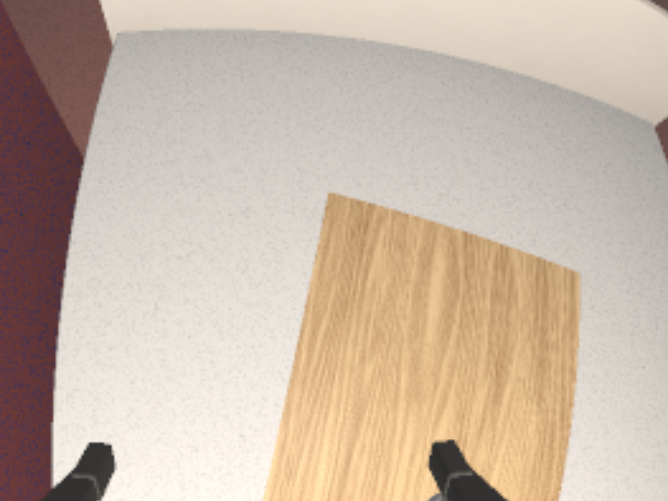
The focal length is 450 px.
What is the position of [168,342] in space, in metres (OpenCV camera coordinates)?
(-0.144, 0.078, 0.367)

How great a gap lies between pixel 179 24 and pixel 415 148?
321mm

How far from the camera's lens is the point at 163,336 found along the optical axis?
367 millimetres

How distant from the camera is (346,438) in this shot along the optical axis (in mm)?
369

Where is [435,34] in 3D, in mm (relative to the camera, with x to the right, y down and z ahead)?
(136, -281, 532)

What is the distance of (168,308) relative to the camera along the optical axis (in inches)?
14.84

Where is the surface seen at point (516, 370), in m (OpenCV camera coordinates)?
(0.191, 0.115, 0.427)

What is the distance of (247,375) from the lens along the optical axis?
37.1 centimetres

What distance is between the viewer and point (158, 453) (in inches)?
13.01

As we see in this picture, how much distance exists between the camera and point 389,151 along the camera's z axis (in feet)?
1.59

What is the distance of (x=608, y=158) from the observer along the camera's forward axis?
57.5cm

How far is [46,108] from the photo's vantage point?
581 mm

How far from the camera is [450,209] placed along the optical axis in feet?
1.55
